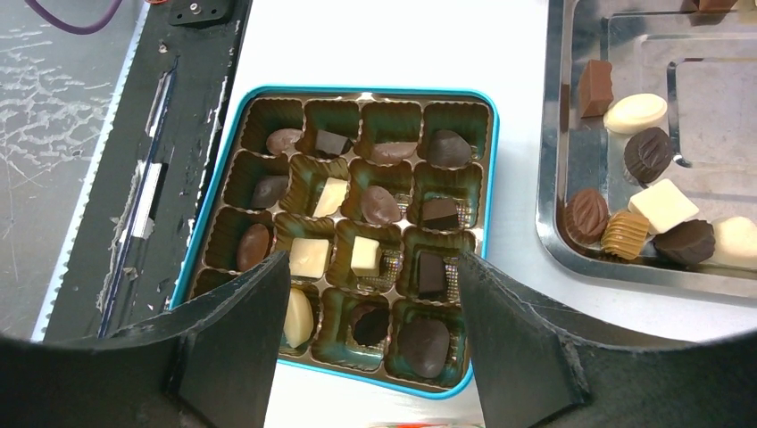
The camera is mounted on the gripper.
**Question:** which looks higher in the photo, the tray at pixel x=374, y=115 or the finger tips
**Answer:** The tray at pixel x=374, y=115 is higher in the photo.

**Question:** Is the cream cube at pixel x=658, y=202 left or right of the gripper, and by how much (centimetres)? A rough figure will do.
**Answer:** Roughly 17 cm right for the cream cube at pixel x=658, y=202.

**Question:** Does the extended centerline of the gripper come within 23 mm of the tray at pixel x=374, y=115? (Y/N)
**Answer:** N

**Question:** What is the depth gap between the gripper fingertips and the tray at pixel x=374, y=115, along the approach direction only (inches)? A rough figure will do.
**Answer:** 6 in.

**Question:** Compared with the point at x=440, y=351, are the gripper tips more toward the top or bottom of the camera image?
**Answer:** The gripper tips are nearer the top of the camera image than the point at x=440, y=351.

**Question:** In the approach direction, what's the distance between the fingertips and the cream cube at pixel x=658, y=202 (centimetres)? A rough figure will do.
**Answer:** 7 cm.

